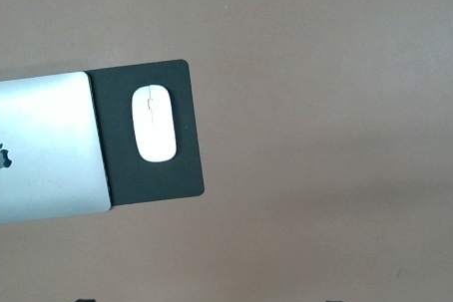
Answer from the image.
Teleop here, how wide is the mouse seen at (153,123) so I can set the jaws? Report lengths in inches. 2.3 inches.
